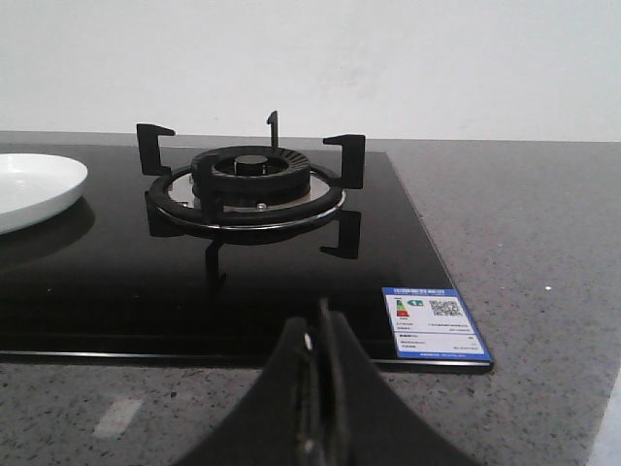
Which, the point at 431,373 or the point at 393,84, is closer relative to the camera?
the point at 431,373

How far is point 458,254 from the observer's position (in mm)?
366

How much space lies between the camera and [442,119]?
695mm

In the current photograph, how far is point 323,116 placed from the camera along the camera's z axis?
2.288 feet

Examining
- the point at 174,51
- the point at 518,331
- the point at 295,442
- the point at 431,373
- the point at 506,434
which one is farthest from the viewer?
the point at 174,51

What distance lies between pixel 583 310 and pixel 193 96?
0.572 m

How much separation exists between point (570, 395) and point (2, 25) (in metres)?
0.781

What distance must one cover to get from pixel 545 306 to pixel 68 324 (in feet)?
0.919

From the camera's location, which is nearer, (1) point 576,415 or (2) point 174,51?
(1) point 576,415

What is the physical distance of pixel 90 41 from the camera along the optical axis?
664 millimetres

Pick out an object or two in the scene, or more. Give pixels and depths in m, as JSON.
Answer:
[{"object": "blue-and-white label", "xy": [432, 325], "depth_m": 0.261}]

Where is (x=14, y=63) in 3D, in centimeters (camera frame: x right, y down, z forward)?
(-42.3, -22.4, 67.4)

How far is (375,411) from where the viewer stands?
70 millimetres

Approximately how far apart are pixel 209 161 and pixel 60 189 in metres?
0.155

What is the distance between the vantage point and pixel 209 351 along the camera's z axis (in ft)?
0.769

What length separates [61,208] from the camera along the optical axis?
39.9cm

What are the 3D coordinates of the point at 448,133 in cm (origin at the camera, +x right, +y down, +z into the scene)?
(19.7, -13.1, 70.0)

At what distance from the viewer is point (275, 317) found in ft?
0.846
